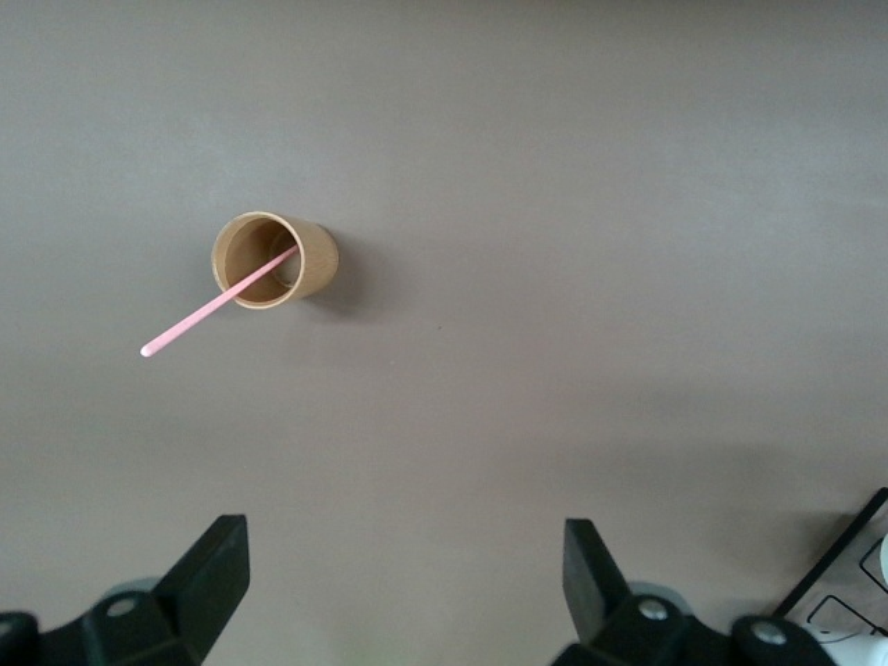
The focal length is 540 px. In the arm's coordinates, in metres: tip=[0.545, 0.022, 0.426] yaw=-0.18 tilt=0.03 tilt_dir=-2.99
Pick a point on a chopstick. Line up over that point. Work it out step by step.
Chopstick: at (215, 304)
Spot straight below the gripper: (446, 340)
Error right in the picture ≈ -0.184 m
Error up in the picture ≈ 0.051 m
Picture right, in the arm's axes = (cos(yaw), sin(yaw)) = (cos(-0.18), sin(-0.18)) = (0.984, -0.179)
Picture up, in the arm's axes = (-sin(yaw), cos(yaw)) = (0.179, 0.984)
Move = error right × picture right + error up × picture up = -0.184 × (0.984, -0.179) + 0.051 × (0.179, 0.984) = (-0.172, 0.083) m
Target = tip + move = (0.545, 0.022) + (-0.172, 0.083) = (0.373, 0.105) m
Distance to move = √((-0.172)² + 0.083²) = 0.191 m
Lined up before the move (within 0.02 m)? 0.191 ≥ 0.02, so no
